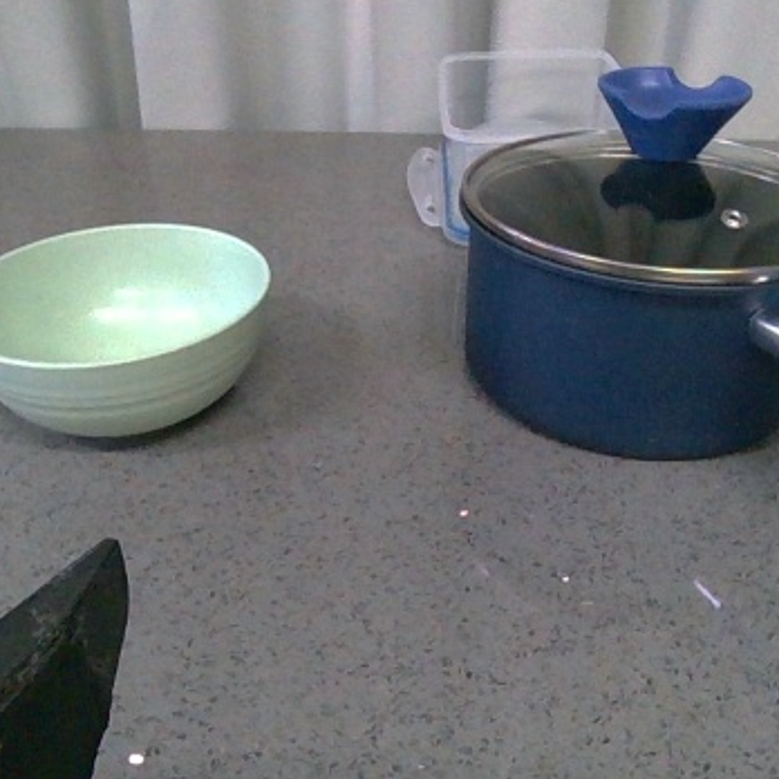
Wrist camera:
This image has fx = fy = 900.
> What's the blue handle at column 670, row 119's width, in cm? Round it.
5 cm.
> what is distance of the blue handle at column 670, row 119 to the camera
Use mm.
345 mm.
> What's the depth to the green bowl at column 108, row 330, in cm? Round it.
43 cm.
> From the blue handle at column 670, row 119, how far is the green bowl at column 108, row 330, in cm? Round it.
27 cm.
